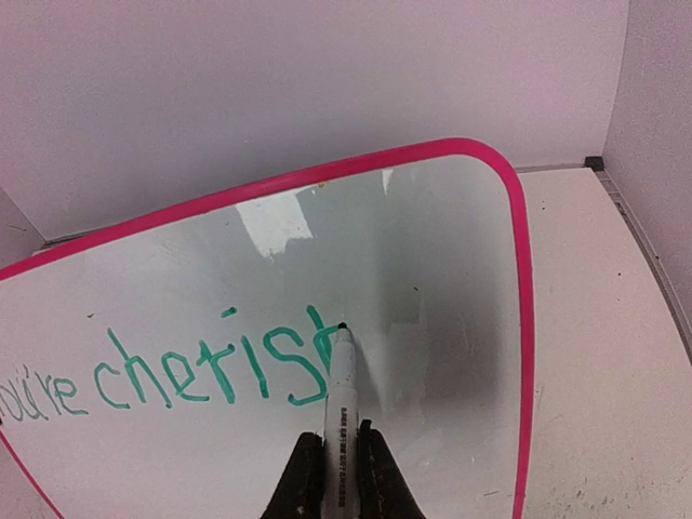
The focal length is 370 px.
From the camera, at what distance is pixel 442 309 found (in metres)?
0.132

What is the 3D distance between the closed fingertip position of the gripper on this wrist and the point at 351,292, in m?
0.056

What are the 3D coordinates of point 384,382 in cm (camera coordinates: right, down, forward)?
(1.8, 4.8, 14.2)

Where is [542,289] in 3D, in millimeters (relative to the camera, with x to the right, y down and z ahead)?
(215, 30, 354)

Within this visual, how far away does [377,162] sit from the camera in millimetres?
120

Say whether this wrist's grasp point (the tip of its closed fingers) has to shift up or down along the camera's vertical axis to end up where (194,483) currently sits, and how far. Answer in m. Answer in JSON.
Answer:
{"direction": "down", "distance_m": 0.070}

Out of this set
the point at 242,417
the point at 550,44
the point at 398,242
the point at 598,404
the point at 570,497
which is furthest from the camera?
the point at 550,44

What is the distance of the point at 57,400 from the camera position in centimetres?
16.1

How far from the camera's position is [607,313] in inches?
12.31

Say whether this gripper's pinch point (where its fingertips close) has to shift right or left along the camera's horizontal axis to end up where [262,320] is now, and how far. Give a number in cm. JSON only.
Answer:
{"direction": "left", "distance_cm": 3.1}

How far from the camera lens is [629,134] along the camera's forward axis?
381 millimetres

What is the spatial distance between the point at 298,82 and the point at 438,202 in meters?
0.396

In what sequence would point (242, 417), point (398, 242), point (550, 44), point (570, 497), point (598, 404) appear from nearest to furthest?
point (398, 242)
point (242, 417)
point (570, 497)
point (598, 404)
point (550, 44)

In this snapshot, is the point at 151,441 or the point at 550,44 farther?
the point at 550,44

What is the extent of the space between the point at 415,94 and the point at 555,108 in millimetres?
204

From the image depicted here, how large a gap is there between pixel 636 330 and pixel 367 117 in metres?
0.419

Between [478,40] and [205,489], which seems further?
[478,40]

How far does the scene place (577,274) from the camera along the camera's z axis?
35.3cm

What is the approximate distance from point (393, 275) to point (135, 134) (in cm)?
55.0

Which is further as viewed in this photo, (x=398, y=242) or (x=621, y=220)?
(x=621, y=220)

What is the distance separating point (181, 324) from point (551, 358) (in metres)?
0.316

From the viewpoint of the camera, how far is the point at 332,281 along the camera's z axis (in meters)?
0.133

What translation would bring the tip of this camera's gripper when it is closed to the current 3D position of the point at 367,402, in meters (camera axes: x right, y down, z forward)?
(0.009, 0.007, 0.052)

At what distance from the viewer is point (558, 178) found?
0.454 m

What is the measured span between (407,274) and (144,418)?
0.475ft

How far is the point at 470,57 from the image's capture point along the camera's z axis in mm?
399

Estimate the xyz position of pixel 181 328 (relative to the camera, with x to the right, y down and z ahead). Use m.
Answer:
(-0.065, 0.028, 0.143)
